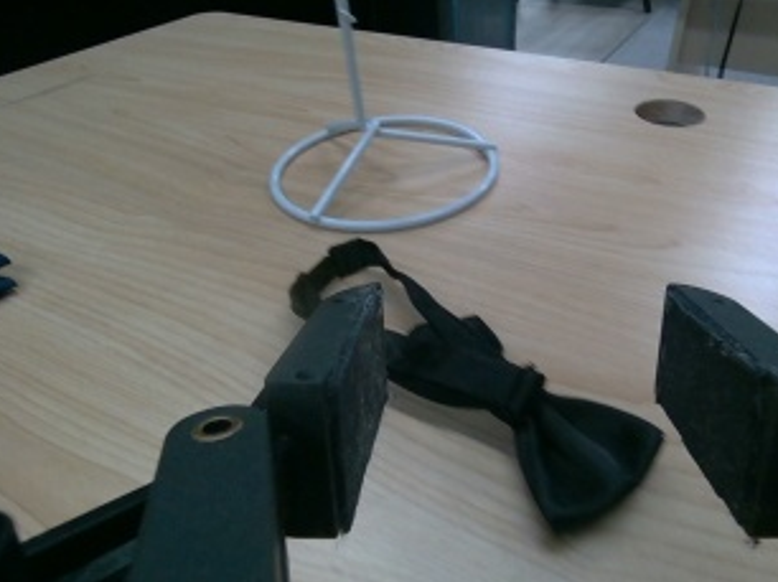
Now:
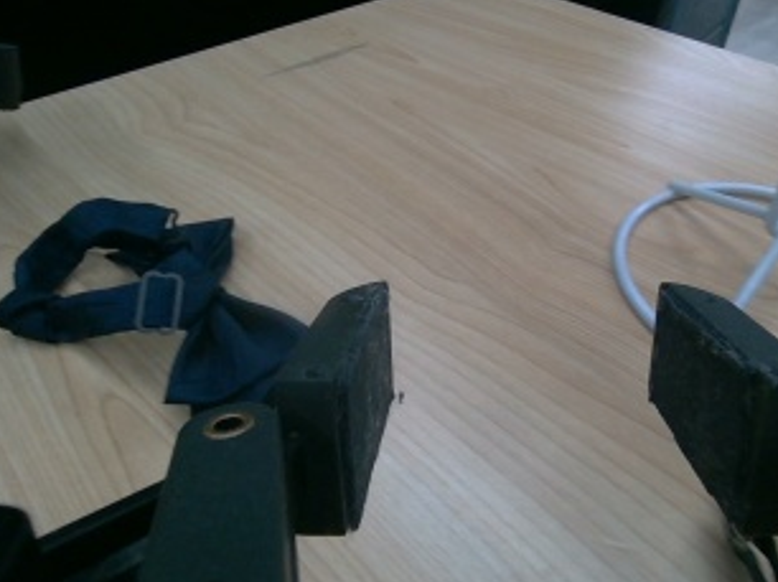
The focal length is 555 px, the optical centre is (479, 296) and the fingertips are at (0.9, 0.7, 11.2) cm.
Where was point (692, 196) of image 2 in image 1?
[345, 132]
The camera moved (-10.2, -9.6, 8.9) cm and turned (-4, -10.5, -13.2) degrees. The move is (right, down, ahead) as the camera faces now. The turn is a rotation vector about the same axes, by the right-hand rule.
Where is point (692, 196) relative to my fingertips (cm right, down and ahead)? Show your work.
Match in image 1: (345, 132)
Lens distortion: small
With the camera's turn undone = (345, 132) rotated by (4, 10.5, 13.2) degrees = (492, 78)
Shift in x = 492 - 692 = -200 px
Pixels from centre = 492 - 479 = 13 px
Depth = (focal length * move right - pixels from centre * move ahead) / shift = (555 * (-10.2) - 13 * 8.9) / (-200) = (-5661 - 115.7) / (-200) = -5776.7 / (-200) = 28.9 cm
Right of the camera = (x - centre x) * depth / focal length = (692 - 479) * 28.9 / 555 = 11.1 cm
Down from the camera = (y - centre y) * depth / focal length = (196 - 296) * 28.9 / 555 = -5.2 cm
From the fingertips = (right, down, depth) - fingertips = (11.1, -5.2, 28.9) - (0.9, 0.7, 11.2) = (10.2, -5.9, 17.7) cm
Between the fingers? no
